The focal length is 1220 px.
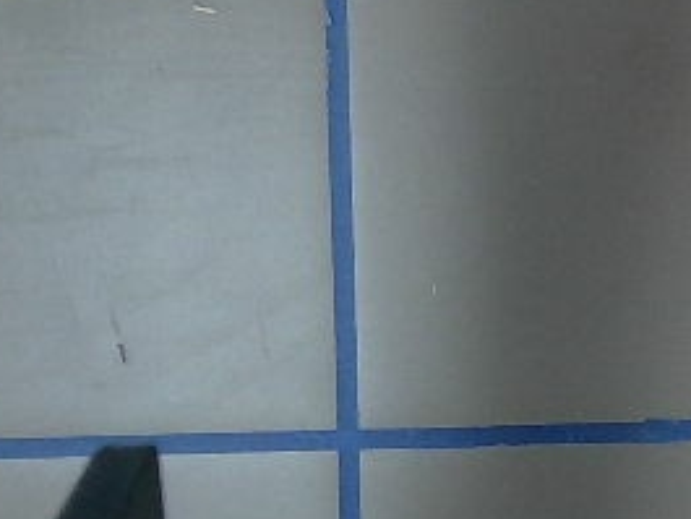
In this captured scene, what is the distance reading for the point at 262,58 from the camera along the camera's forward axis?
1.754ft

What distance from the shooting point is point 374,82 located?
534 mm

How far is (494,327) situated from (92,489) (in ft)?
1.42

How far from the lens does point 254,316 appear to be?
0.56 metres

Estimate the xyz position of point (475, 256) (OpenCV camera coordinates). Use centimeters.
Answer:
(5.9, -0.1, 54.9)

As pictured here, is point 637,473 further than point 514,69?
Yes

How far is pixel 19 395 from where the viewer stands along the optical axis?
0.58 m

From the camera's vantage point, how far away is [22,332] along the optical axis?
1.877ft

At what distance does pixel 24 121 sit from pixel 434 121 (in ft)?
0.59

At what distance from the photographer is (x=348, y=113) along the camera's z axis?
1.764 feet

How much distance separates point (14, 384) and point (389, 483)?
7.02 inches

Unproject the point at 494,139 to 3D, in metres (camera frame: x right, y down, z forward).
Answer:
(0.066, -0.053, 0.536)

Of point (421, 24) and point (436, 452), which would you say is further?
point (436, 452)

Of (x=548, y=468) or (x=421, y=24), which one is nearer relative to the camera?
(x=421, y=24)

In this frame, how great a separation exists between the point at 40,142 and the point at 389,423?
7.96 inches

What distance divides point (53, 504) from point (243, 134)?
198 mm

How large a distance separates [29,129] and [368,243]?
0.16 meters

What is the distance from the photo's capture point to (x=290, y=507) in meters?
0.58

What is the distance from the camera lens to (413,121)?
53.6cm

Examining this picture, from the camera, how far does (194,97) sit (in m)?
0.54

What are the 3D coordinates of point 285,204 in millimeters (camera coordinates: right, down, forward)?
(-27, -25, 550)
